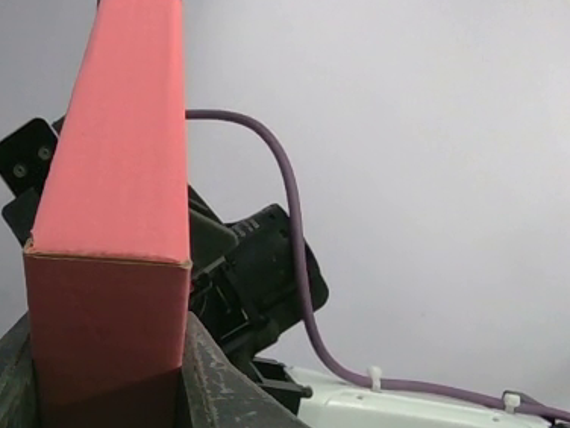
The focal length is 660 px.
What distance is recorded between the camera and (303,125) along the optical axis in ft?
2.643

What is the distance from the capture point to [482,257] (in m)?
0.840

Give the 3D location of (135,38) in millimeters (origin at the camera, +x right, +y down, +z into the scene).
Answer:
(-37, -44, 161)

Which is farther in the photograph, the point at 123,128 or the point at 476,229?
the point at 476,229

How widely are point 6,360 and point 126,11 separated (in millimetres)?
110

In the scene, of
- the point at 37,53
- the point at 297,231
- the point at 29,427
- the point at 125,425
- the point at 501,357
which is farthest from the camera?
the point at 501,357

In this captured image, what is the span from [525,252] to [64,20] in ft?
2.025

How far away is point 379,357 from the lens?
2.643ft

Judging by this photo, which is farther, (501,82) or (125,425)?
(501,82)

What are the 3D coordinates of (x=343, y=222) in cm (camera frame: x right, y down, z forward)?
(6.5, 1.1, 80.8)

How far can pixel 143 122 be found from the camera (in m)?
0.127

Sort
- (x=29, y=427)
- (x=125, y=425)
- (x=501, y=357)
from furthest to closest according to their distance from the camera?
(x=501, y=357), (x=125, y=425), (x=29, y=427)

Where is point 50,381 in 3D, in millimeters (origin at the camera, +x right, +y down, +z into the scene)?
(-40, 29, 106)

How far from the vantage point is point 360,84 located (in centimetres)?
82.2

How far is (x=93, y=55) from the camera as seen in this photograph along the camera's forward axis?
0.495 feet

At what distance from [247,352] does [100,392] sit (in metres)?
0.302

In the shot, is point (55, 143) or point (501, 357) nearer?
point (55, 143)

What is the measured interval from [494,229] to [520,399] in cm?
36.5

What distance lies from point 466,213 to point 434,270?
0.079 m

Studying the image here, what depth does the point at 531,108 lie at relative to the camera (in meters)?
0.863

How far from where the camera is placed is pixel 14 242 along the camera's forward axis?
735 mm

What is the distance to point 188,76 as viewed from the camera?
0.784 m

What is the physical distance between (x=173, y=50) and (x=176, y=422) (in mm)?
91
